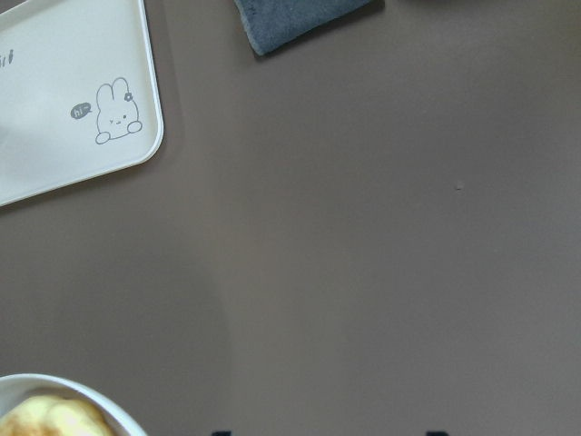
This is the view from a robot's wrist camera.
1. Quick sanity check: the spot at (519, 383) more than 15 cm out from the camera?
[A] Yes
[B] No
A
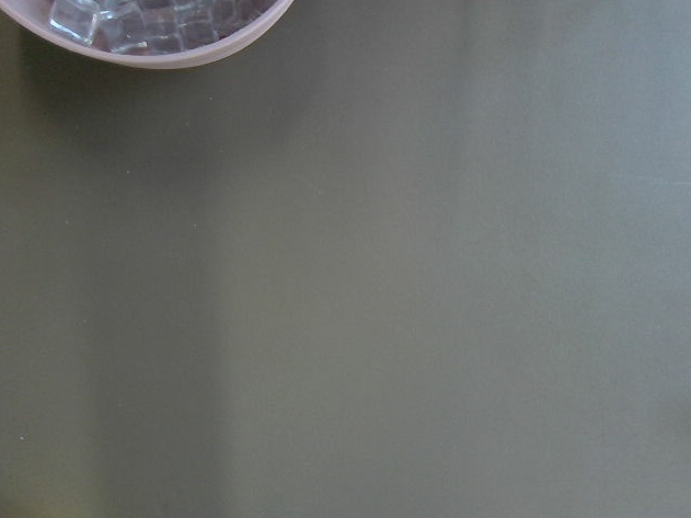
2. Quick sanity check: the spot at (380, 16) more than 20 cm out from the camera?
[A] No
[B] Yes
B
